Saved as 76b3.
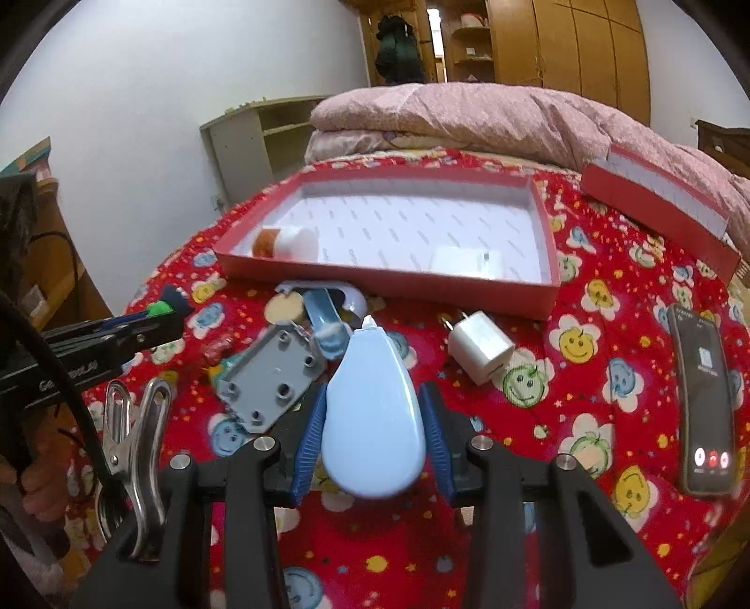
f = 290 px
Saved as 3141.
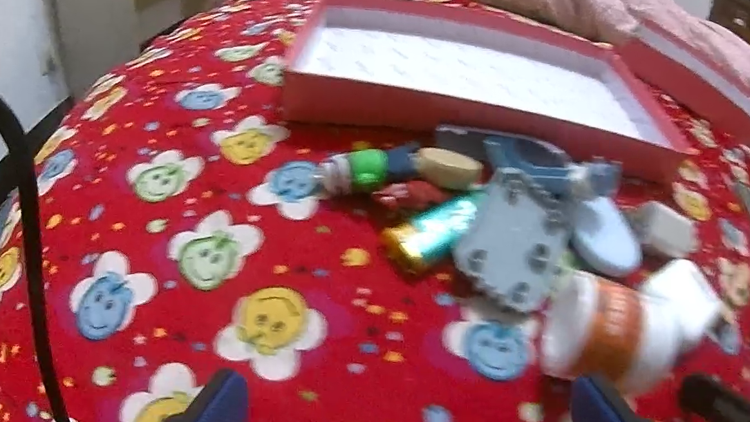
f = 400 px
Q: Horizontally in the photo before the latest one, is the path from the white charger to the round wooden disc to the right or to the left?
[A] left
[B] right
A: A
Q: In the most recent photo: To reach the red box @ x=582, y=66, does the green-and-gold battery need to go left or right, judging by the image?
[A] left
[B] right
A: B
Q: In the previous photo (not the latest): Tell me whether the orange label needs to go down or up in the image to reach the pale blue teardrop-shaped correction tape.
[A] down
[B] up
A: A
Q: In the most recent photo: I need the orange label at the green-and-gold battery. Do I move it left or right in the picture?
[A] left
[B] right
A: A
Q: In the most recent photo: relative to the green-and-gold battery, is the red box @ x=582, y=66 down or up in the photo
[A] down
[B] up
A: B
